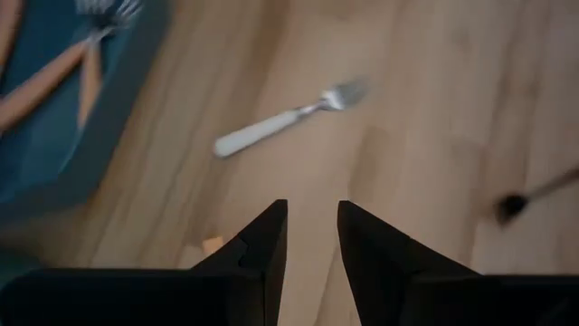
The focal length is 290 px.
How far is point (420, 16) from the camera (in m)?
0.329
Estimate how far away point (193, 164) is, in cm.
27.5
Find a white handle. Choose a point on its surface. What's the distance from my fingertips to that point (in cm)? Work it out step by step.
Where the fingertips would meet: at (318, 217), depth ≈ 11.0 cm
White handle: at (232, 143), depth ≈ 27.3 cm
Ahead = object depth − fingertip depth = 27.3 − 11.0 = 16.3 cm
Right of the fingertips ≈ -6.5 cm
Down from the fingertips ≈ -4.0 cm
Total distance = √(ahead² + right² + down²) = √(16.3² + (-6.5)² + (-4.0)²) = 18.0 cm
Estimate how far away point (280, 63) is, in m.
0.301
